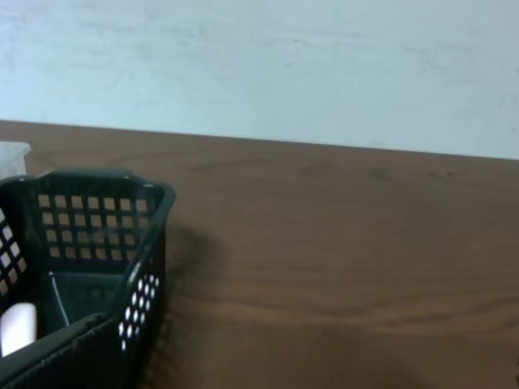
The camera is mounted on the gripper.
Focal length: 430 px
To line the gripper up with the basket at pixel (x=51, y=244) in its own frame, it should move 0.209 m to the left and 0.098 m down.
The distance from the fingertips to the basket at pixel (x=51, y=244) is 0.314 m.
